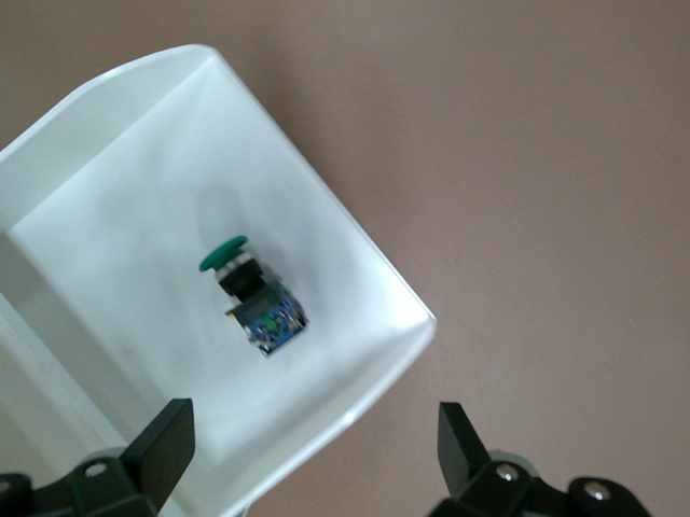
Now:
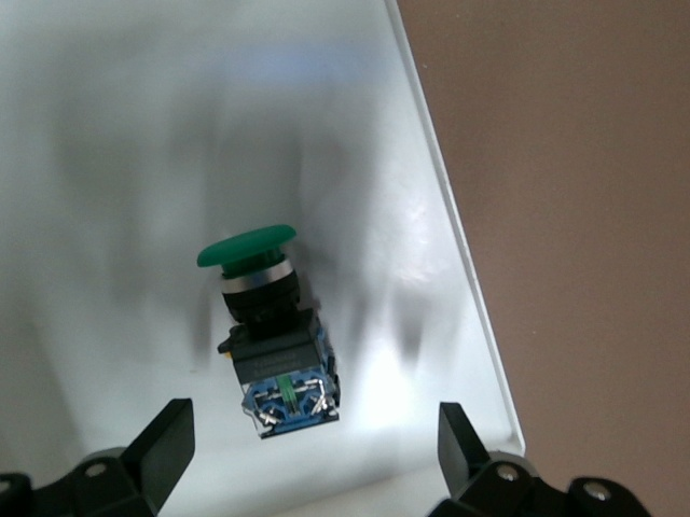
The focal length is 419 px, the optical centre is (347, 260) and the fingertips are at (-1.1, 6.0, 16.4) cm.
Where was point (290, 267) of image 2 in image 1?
[250, 256]
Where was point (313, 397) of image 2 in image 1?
[287, 323]
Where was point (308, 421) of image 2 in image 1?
[288, 337]
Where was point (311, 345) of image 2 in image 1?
[273, 292]
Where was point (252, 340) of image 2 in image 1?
[241, 301]
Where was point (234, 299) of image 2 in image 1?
[224, 282]
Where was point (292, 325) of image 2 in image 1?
[259, 285]
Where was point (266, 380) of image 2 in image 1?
[256, 321]
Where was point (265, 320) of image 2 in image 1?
[243, 287]
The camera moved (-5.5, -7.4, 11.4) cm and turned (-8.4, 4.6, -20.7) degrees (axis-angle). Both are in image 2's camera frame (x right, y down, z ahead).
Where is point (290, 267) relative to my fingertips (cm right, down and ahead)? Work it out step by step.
Same point in image 1: (250, 256)
Lens distortion: small
With the camera's turn undone = (250, 256) rotated by (8.4, -4.6, 20.7) degrees = (232, 153)
Shift in y = 153 - 267 = -114 px
Pixels from centre = 153 - 260 = -107 px
Depth = (focal length × move down - pixels from centre × move ahead) / shift = (419 × (-7.4) - (-107) × 11.4) / (-114) = (-3100.6 - (-1219.8)) / (-114) = -1880.8 / (-114) = 16.5 cm
Right of the camera = (x - centre x) × depth / focal length = (290 - 347) × 16.5 / 419 = -2.2 cm
Down from the camera = (y - centre y) × depth / focal length = (267 - 260) × 16.5 / 419 = 0.3 cm
Offset = (right, down, depth) - fingertips = (-2.2, 0.3, 16.5) - (-1.1, 6.0, 16.4) = (-1.1, -5.7, 0.1) cm
Between the fingers? no
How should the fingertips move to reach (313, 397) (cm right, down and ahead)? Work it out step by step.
Same point in image 1: (287, 323)
Lens distortion: small
With the camera's turn undone = (287, 323) rotated by (8.4, -4.6, 20.7) degrees = (246, 231)
Shift in y = 231 - 397 = -166 px
Pixels from centre = 231 - 260 = -29 px
Depth = (focal length × move down - pixels from centre × move ahead) / shift = (419 × (-7.4) - (-29) × 11.4) / (-166) = (-3100.6 - (-330.6)) / (-166) = -2770 / (-166) = 16.7 cm
Right of the camera = (x - centre x) × depth / focal length = (313 - 347) × 16.7 / 419 = -1.4 cm
Down from the camera = (y - centre y) × depth / focal length = (397 - 260) × 16.7 / 419 = 5.5 cm
Offset = (right, down, depth) - fingertips = (-1.4, 5.5, 16.7) - (-1.1, 6.0, 16.4) = (-0.3, -0.5, 0.3) cm
Between the fingers? yes
